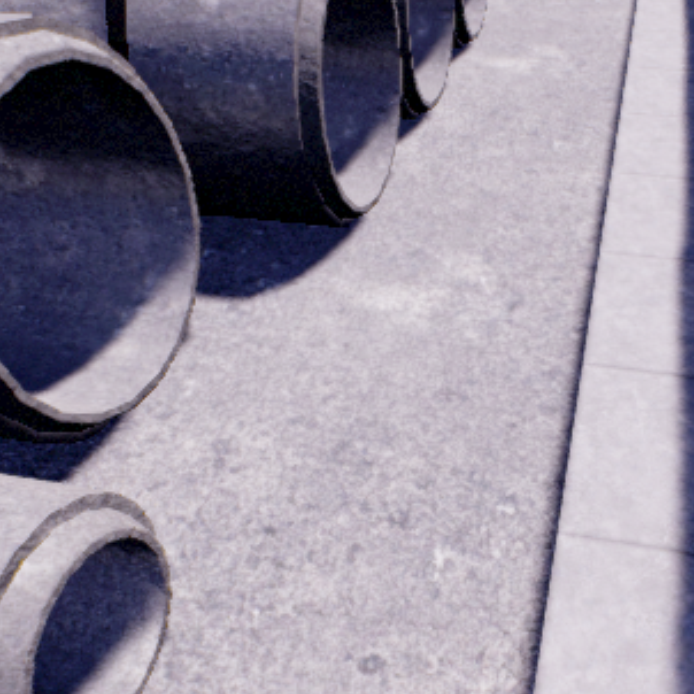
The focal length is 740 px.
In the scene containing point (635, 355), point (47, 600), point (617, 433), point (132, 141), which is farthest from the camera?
point (132, 141)

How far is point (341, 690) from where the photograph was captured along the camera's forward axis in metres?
2.98

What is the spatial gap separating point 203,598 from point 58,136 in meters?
2.99

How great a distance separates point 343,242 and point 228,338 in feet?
4.34

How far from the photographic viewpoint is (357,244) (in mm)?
5751

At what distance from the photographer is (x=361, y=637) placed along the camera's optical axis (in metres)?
3.15

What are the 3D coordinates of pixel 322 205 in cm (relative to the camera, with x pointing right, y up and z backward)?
(-12, 97, -545)

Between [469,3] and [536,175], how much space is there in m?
4.32

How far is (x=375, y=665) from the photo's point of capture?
9.97ft

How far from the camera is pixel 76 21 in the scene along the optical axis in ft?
17.2

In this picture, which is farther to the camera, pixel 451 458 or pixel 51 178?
pixel 51 178

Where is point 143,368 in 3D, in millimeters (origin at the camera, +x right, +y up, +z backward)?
(-1180, -163, -4758)

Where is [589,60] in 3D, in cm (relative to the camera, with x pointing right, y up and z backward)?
(281, 323, -838)

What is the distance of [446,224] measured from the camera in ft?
19.2

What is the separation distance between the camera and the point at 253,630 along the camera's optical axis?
10.7 feet

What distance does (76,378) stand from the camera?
474cm

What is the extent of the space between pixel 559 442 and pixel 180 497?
2.03m

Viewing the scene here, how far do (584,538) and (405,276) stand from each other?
8.60ft

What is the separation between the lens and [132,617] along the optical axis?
10.7ft

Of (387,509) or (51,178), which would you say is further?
(51,178)

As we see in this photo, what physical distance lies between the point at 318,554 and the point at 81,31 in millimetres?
2818

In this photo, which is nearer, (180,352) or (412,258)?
(180,352)

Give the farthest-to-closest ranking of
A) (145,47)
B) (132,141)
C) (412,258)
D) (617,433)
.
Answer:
1. (412,258)
2. (145,47)
3. (132,141)
4. (617,433)
